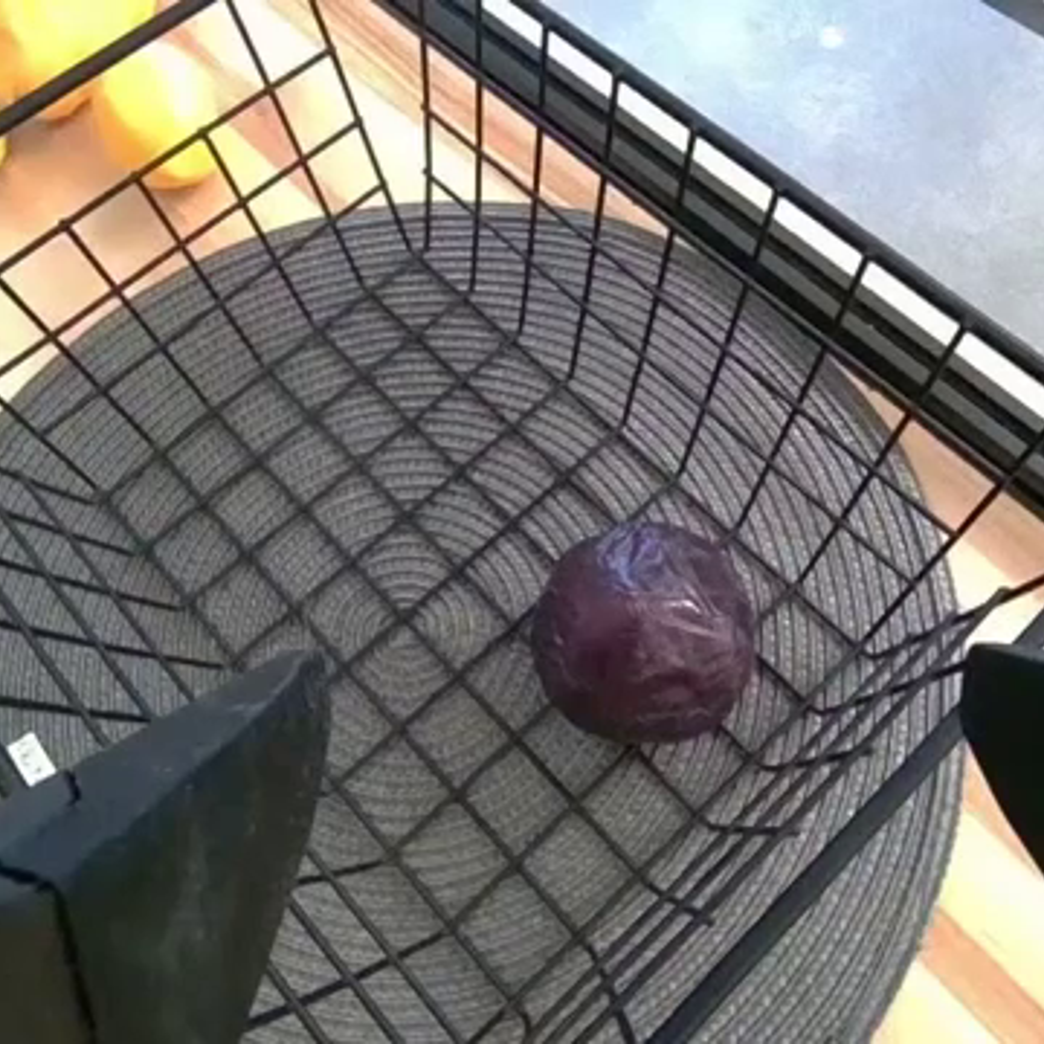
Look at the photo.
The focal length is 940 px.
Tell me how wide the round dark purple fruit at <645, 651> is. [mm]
That'd be about 64 mm.

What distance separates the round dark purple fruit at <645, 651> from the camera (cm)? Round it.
The depth is 26 cm.

